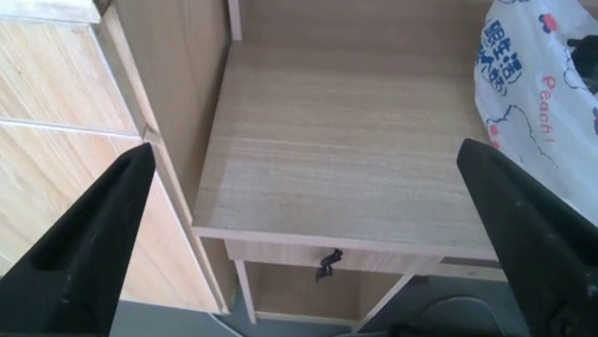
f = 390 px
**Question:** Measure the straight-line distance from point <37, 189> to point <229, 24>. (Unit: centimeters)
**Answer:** 33.5

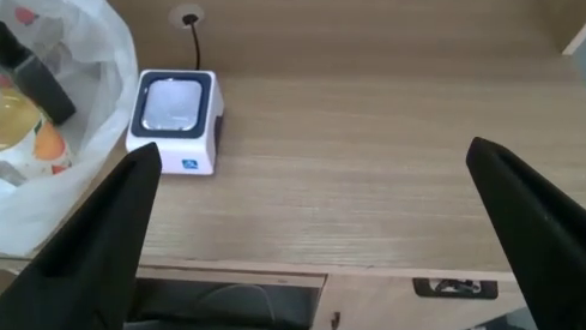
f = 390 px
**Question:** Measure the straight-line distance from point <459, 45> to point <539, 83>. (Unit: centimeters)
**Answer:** 11.1

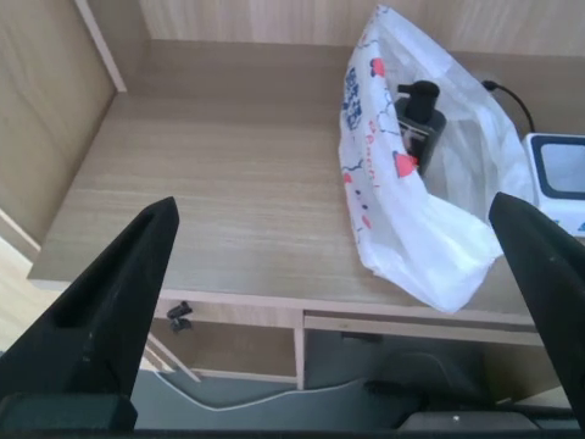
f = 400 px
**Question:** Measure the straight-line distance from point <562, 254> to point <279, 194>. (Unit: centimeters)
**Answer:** 38.6

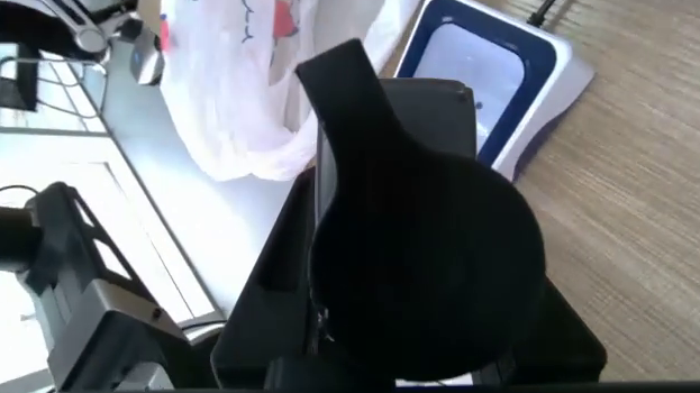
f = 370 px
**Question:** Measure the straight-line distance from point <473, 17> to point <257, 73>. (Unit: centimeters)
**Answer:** 21.1

